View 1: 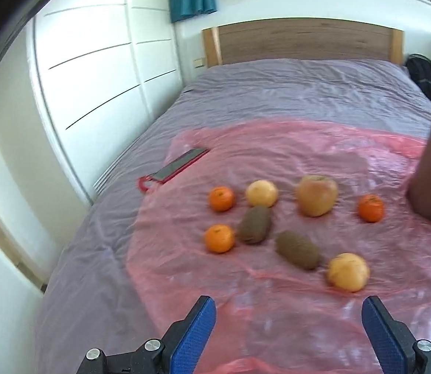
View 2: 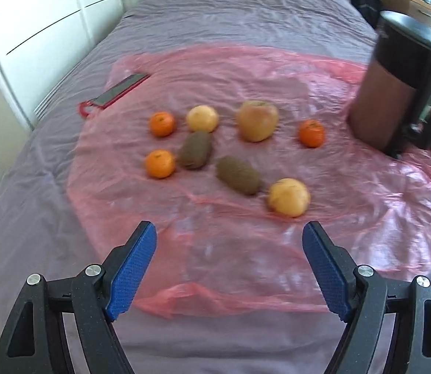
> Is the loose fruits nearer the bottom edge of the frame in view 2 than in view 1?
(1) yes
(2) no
2
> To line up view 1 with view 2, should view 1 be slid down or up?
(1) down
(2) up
2
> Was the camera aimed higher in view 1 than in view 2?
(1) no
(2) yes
2
